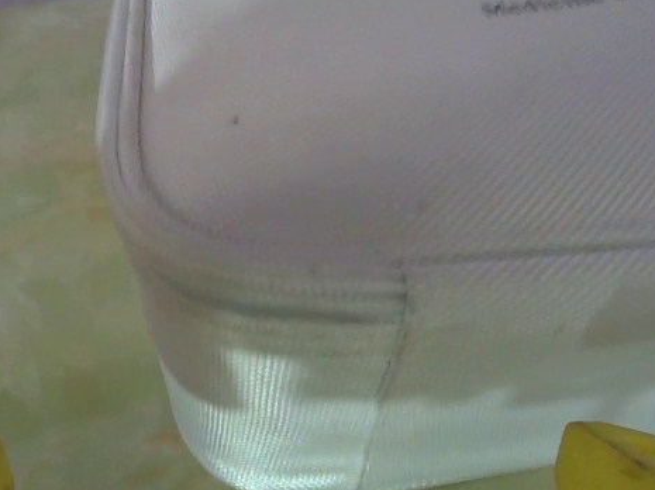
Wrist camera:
**I need the distance between the fingertips and the white case at (381, 187). Report lengths in millimeters. A rough figure will do. Answer in JSON.**
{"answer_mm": 51}

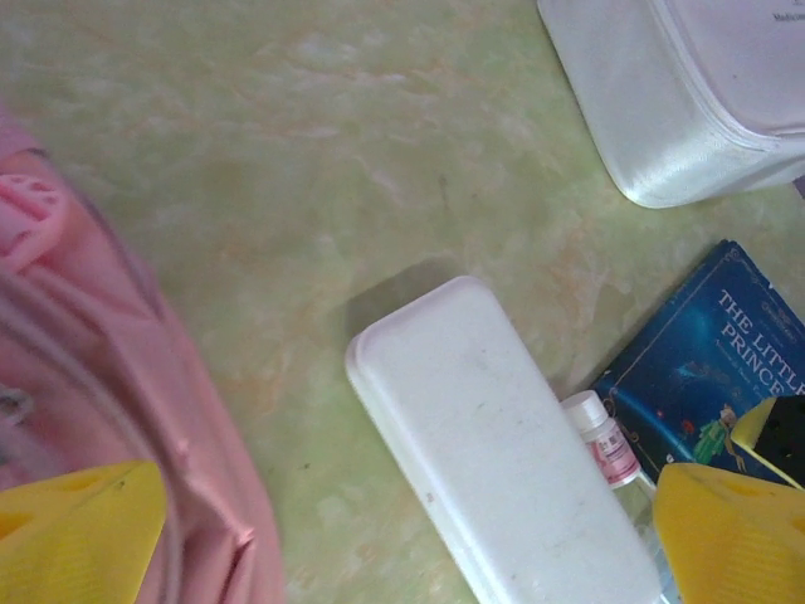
**I need the distance between the fingertips and the long white case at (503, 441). Report lengths in millimeters. A rough figure will do. Answer in JSON.**
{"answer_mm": 165}

